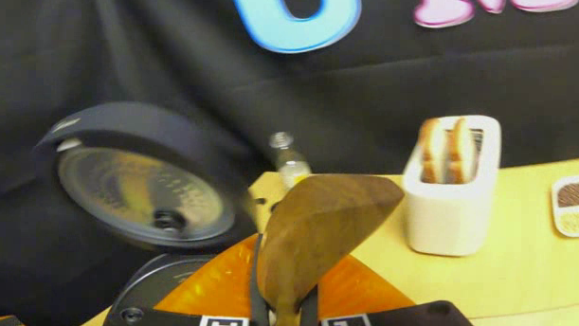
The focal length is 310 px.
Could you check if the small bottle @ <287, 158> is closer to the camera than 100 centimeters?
Yep

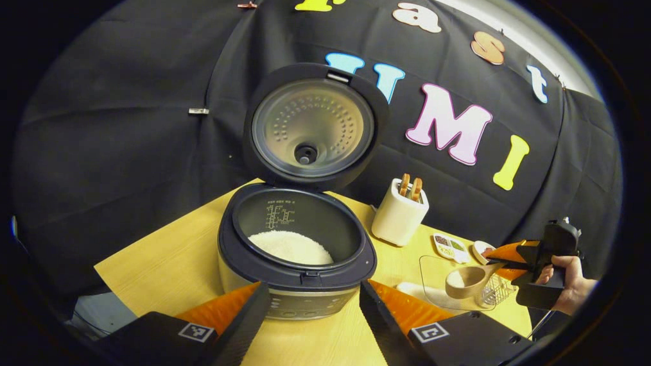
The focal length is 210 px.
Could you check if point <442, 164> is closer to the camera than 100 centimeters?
Yep

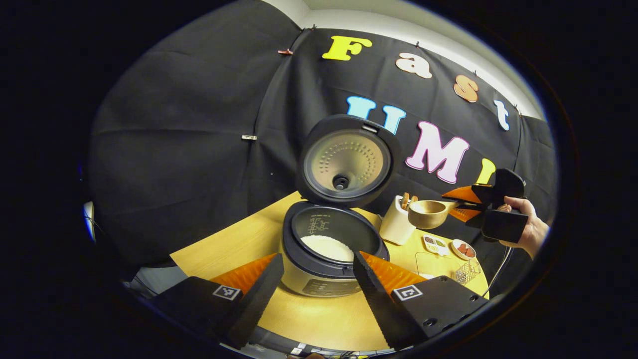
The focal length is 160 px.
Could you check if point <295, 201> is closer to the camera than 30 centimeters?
Nope

